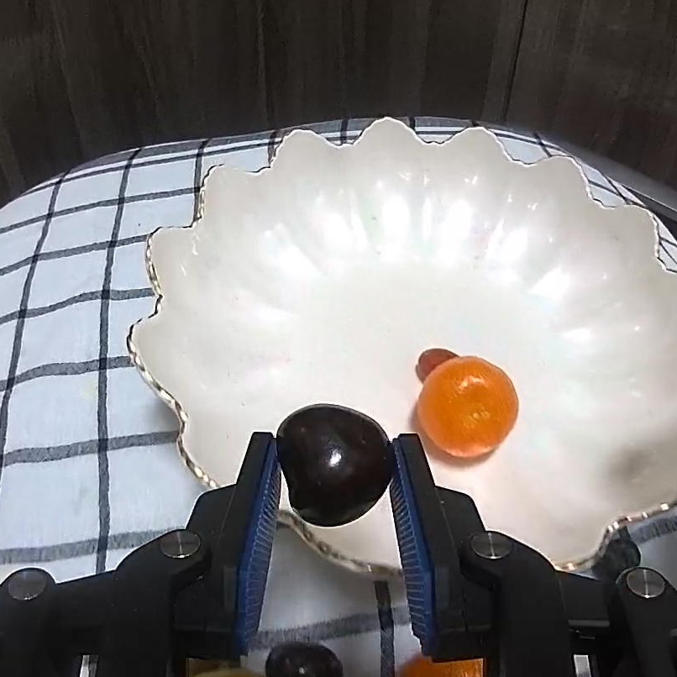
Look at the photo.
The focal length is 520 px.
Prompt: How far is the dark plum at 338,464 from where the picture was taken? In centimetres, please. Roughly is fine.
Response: 11 centimetres

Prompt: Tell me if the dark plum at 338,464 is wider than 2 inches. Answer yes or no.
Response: no

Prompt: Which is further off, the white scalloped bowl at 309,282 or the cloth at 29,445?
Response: the white scalloped bowl

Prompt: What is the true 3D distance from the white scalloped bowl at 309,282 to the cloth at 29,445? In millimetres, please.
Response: 185 millimetres

